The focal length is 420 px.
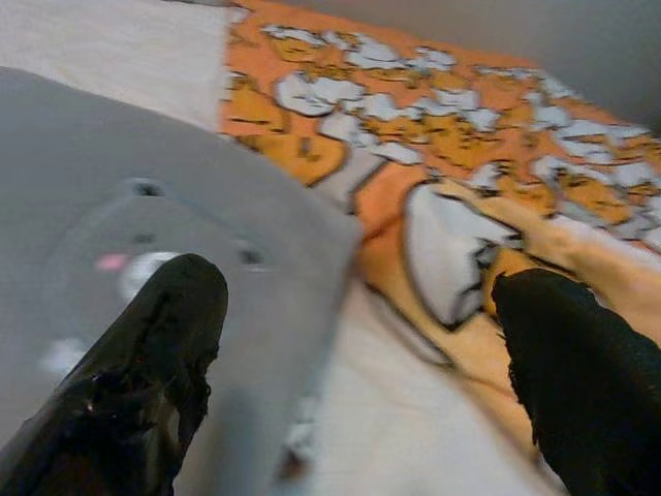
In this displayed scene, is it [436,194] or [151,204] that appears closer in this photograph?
[151,204]

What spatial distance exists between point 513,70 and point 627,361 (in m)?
1.113

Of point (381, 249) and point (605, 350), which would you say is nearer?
point (605, 350)

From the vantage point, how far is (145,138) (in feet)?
0.734

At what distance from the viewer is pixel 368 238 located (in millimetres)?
344

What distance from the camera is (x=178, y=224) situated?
18.4cm

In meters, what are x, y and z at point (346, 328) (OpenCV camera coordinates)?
(0.011, 0.064, 0.324)

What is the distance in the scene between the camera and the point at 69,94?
0.802 feet

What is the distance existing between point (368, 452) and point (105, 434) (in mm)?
232

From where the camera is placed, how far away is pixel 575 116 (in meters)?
0.855

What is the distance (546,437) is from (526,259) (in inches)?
11.40

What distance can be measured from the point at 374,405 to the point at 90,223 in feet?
0.670

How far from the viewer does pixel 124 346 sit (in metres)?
0.064

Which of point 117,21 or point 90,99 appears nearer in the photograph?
point 90,99

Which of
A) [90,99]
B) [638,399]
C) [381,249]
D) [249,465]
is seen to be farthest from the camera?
[381,249]

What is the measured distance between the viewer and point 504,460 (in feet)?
0.886

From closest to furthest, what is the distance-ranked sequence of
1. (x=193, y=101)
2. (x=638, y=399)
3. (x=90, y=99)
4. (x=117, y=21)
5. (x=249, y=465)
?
(x=638, y=399), (x=249, y=465), (x=90, y=99), (x=193, y=101), (x=117, y=21)

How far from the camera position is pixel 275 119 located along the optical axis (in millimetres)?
547

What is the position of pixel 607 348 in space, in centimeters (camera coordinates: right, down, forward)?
(4.5, 1.7, 6.8)

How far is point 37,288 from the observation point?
154mm

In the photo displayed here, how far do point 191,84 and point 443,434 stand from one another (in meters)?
0.544

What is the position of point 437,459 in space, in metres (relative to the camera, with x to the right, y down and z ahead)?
(0.066, 0.134, 0.263)

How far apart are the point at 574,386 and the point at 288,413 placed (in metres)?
0.137
